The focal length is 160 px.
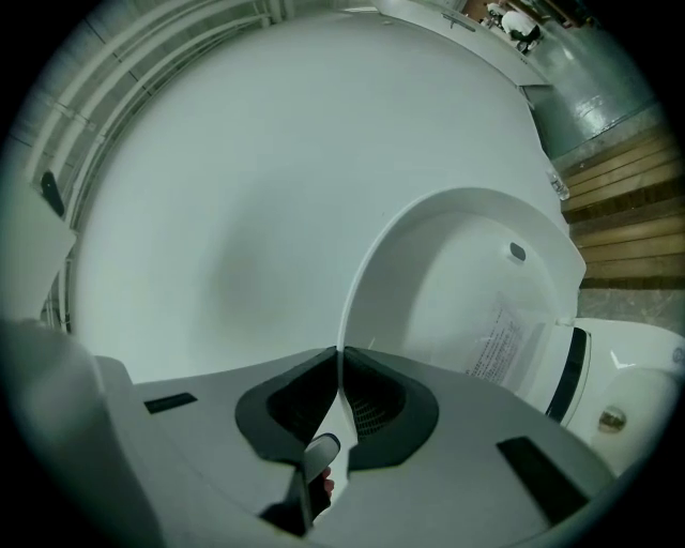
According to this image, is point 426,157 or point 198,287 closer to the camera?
point 198,287

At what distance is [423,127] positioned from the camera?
0.35 metres

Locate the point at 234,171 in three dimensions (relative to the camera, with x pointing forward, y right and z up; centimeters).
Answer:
(31.5, -25.9, 24.0)

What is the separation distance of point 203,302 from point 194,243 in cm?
14.1

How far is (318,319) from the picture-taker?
31.2 cm

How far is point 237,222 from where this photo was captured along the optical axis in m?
0.31

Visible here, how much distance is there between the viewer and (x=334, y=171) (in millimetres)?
328

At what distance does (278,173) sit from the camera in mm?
321

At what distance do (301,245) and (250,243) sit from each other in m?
0.11

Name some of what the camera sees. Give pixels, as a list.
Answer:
- white oval plastic toilet lid (459, 268)

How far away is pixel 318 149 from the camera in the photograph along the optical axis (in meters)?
0.33

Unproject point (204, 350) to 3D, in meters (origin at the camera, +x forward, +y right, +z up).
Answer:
(0.293, -0.325, -0.190)

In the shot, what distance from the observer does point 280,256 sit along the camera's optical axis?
31.3 centimetres

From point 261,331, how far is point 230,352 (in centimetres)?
10.1

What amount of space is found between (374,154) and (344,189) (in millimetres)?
128

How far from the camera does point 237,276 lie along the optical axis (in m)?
0.31
